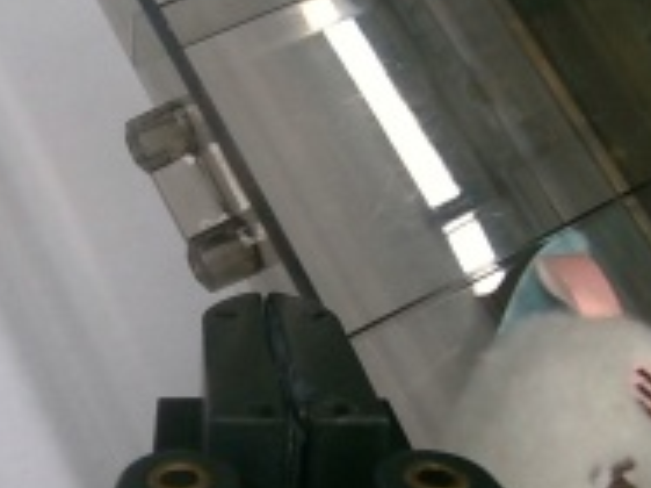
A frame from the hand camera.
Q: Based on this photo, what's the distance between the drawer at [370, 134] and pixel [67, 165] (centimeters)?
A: ~9 cm
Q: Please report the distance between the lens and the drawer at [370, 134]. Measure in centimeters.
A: ~25 cm
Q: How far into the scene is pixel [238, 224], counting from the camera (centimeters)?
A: ~13 cm
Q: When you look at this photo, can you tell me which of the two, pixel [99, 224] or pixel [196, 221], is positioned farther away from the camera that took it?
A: Pixel [99, 224]
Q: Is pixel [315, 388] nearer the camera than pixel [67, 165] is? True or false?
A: True
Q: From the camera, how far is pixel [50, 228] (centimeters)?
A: ~20 cm
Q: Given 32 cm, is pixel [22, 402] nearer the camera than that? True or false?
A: True
